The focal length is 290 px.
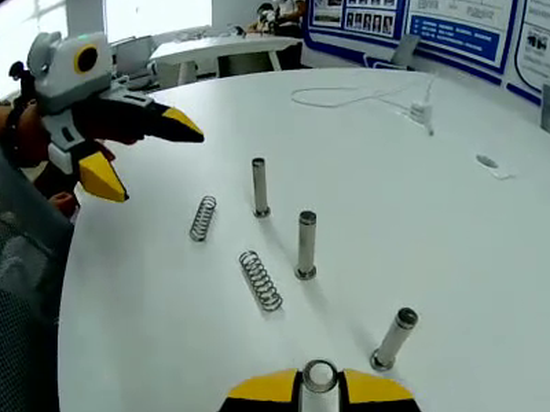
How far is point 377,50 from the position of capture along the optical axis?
2.793m

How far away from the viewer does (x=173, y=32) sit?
11.518ft

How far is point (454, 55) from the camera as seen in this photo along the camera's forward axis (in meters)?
1.877

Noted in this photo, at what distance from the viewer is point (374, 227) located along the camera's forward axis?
266 millimetres

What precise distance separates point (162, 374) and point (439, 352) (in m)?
0.193

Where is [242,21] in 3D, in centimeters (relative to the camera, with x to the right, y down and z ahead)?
(-60.0, -282.1, 377.6)

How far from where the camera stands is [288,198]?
0.309 metres

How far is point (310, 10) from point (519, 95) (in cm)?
353.2

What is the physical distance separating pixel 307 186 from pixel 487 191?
0.247m

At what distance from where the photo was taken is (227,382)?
0.158m

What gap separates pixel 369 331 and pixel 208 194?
8.79 inches

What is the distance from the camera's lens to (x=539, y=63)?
1.167 meters

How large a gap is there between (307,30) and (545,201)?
4.754 meters

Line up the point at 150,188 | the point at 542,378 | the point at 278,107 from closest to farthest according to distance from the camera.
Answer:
1. the point at 542,378
2. the point at 150,188
3. the point at 278,107

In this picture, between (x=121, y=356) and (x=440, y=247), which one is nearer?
(x=121, y=356)

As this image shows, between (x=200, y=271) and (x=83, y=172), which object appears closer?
(x=83, y=172)

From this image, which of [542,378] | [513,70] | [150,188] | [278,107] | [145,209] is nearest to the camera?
[542,378]

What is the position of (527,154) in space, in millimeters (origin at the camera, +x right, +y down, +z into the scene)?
(522, -128, 435)

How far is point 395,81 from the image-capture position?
0.804 metres

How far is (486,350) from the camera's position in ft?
0.497

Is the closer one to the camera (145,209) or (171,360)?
(171,360)

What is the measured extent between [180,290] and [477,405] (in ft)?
0.778

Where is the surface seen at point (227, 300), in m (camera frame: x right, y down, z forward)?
(-0.037, 0.070, 0.210)
